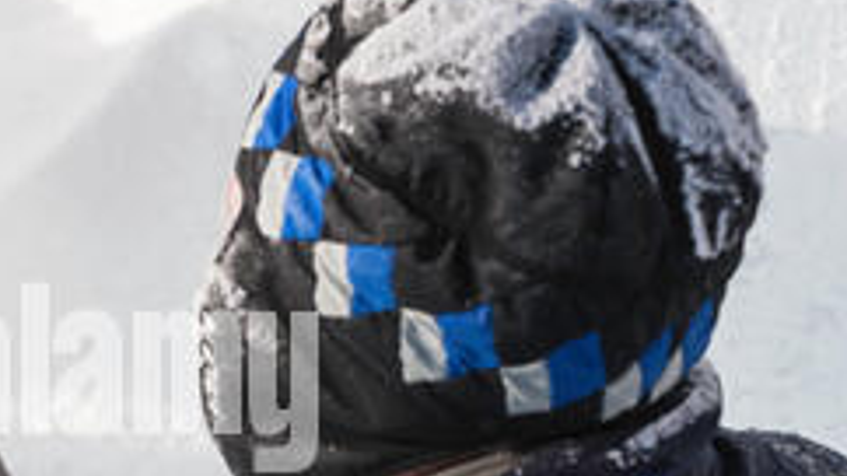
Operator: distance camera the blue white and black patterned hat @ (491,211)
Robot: around 113.1 cm
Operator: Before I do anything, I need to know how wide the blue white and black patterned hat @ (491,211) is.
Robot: around 26.9 cm
